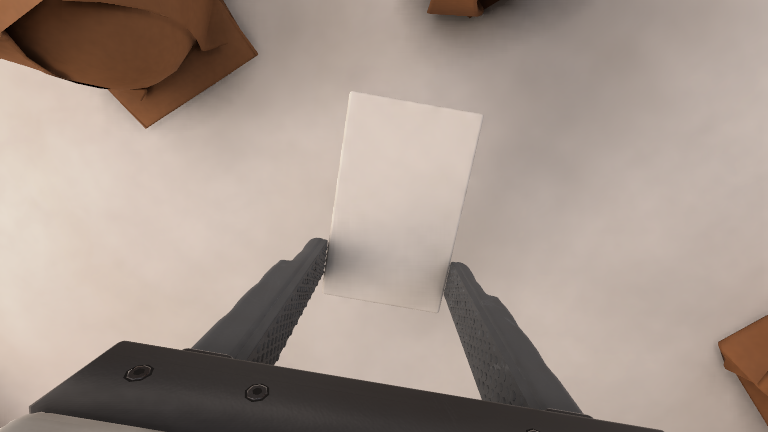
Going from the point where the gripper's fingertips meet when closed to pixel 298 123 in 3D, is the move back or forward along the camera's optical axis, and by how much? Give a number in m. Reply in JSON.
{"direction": "forward", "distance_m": 0.084}

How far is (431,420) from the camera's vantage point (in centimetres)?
6.5

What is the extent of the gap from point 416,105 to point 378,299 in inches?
4.90

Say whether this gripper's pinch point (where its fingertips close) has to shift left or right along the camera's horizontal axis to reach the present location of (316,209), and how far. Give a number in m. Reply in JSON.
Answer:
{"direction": "left", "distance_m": 0.068}

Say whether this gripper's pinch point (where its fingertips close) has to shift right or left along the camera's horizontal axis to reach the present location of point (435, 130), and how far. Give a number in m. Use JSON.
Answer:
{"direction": "right", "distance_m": 0.029}

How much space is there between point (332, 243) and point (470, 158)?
0.329 ft

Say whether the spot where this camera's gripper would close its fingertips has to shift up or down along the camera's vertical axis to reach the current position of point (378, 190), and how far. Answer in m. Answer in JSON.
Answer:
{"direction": "up", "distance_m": 0.049}

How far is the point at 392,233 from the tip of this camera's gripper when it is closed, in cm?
2.4

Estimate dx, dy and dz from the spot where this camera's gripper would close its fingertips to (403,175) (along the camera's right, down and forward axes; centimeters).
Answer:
(1.0, -5.8, -1.5)

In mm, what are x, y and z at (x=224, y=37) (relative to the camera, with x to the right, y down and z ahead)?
(-135, -151, 266)

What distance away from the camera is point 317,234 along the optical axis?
0.311 m

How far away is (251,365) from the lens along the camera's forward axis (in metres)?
0.071

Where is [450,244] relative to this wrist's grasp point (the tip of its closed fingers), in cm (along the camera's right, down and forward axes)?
(4.0, -1.6, -0.7)

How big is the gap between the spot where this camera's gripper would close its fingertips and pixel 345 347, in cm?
17.4

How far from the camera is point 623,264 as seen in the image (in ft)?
1.010

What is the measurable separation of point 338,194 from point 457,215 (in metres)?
0.075

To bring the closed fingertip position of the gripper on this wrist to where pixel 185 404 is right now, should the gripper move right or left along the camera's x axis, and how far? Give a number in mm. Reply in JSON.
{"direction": "left", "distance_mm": 39}

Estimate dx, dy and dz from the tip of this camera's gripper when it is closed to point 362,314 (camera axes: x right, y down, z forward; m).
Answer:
(-0.024, 0.069, 0.122)

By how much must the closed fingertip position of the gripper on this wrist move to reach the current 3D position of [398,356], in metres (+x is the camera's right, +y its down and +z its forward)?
(0.014, 0.117, 0.131)

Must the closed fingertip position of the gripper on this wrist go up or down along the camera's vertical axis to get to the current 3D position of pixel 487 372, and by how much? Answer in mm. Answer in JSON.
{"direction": "down", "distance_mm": 26}
